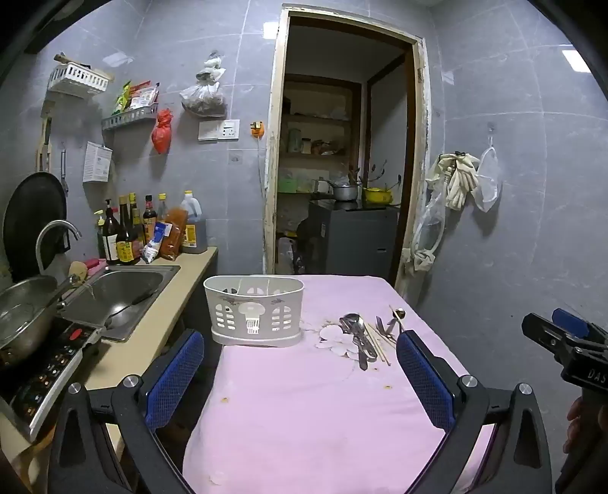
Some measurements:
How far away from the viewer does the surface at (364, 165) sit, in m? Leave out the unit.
1.982
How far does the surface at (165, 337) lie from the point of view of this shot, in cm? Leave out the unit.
43.0
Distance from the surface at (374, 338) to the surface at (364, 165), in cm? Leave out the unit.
190.6
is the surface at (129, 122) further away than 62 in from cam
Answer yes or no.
No
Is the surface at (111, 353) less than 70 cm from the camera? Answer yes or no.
Yes
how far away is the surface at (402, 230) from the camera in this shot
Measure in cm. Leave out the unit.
115.9
